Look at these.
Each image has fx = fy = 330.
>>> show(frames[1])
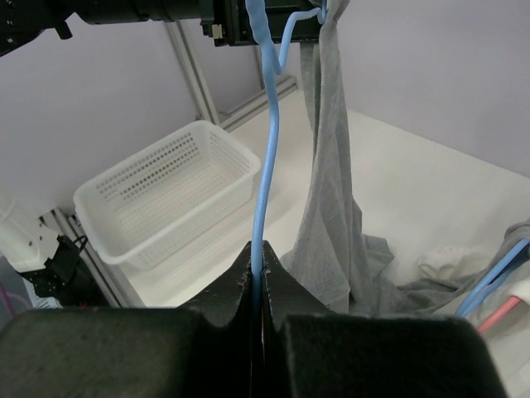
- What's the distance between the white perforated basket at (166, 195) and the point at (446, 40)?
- Around 0.672 m.
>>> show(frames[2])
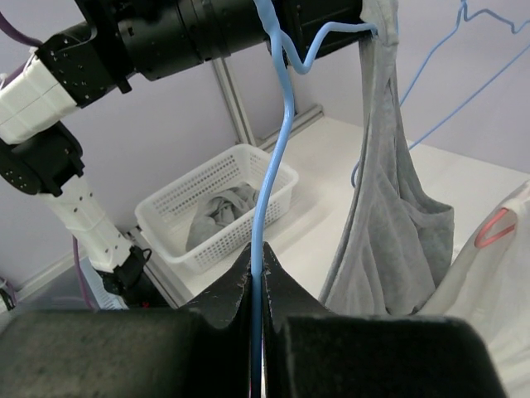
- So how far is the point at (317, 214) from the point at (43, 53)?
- Around 0.617 m.
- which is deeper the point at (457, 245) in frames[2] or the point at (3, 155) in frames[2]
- The point at (457, 245) in frames[2].
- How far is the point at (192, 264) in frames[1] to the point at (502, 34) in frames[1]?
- Around 0.682 m.
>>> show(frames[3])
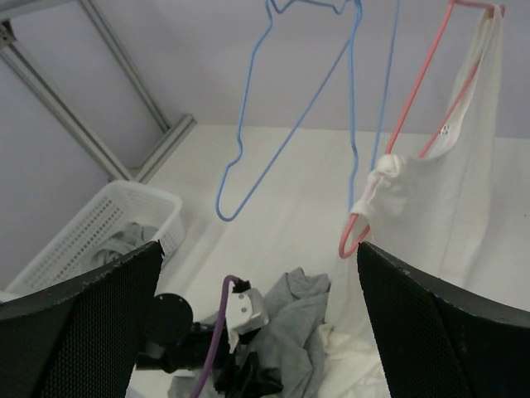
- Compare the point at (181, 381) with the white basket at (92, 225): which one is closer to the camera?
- The point at (181, 381).
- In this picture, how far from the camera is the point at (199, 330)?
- Around 0.412 m.
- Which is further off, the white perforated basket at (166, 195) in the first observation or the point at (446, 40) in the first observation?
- The white perforated basket at (166, 195) in the first observation.
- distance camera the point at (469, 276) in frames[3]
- Around 0.513 m.
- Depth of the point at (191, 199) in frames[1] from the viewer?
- Around 0.763 m.
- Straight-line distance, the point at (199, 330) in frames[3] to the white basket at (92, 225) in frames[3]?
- Around 0.496 m.
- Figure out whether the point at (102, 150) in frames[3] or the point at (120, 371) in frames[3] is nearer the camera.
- The point at (120, 371) in frames[3].
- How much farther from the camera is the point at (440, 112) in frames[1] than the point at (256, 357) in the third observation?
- 0.293 m.
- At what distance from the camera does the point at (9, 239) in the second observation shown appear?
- Around 0.768 m.
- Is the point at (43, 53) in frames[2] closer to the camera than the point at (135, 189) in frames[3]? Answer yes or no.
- Yes.
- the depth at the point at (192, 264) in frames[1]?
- Around 0.644 m.
